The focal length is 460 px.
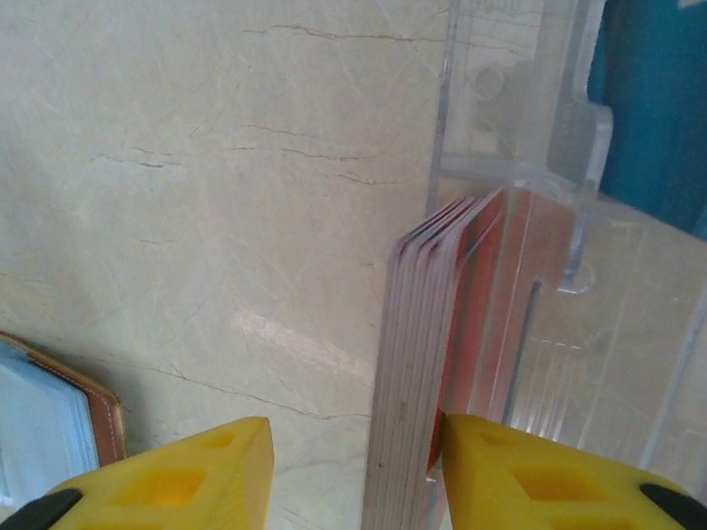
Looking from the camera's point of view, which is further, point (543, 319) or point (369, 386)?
point (369, 386)

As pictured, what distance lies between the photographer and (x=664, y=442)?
0.394ft

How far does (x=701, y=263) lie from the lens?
4.15 inches

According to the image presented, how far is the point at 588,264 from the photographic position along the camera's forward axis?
0.374 ft

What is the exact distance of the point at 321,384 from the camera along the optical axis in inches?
6.02

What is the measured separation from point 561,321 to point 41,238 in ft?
0.62

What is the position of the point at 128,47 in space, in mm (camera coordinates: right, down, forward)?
(-70, -68, 140)

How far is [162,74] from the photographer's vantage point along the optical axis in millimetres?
139

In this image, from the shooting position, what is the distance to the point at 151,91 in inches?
5.58

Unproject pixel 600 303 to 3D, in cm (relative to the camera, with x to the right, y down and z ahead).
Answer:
(6.3, 1.0, 11.6)

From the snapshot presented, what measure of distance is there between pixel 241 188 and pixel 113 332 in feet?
0.29

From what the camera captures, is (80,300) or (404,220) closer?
(404,220)

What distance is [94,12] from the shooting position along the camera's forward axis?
140mm

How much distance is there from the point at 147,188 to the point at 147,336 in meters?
0.06

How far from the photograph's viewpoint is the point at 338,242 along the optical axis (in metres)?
0.14

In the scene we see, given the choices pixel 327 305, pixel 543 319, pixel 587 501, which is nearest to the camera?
pixel 587 501

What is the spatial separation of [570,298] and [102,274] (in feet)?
0.53
